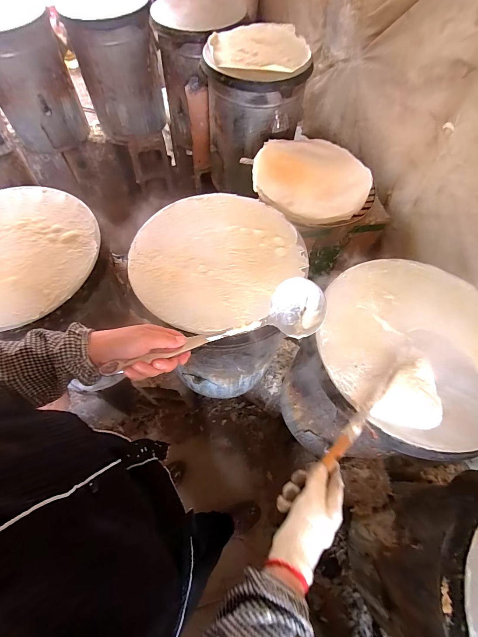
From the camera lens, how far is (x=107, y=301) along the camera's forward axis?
765 millimetres

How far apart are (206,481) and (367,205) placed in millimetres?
1276

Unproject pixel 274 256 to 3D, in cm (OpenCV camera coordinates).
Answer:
(7.7, -13.5, 66.8)

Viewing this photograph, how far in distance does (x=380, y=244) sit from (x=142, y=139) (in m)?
1.463

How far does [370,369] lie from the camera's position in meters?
0.545

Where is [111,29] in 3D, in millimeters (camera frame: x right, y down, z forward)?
(-555, -1248, 1325)

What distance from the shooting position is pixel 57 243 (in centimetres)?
66.3

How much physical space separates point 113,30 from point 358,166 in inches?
48.31

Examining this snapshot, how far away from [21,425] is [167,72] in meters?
1.690

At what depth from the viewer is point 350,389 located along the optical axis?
1.731ft

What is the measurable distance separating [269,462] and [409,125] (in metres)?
1.322

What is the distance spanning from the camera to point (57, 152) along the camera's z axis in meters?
1.691

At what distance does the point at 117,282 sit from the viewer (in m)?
0.808

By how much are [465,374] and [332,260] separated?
0.691 meters

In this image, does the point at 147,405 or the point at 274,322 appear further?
the point at 147,405

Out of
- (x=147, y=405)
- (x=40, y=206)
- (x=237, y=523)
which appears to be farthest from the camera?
(x=147, y=405)

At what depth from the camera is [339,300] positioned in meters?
0.604

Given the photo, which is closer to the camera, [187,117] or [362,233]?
[362,233]

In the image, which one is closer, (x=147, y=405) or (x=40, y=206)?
(x=40, y=206)

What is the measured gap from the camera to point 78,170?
6.746ft

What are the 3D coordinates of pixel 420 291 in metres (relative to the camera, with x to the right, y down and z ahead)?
(0.374, -0.054, 0.636)

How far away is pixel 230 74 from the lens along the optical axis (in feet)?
3.511

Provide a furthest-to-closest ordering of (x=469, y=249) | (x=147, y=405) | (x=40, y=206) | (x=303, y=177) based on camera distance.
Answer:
(x=147, y=405)
(x=303, y=177)
(x=469, y=249)
(x=40, y=206)
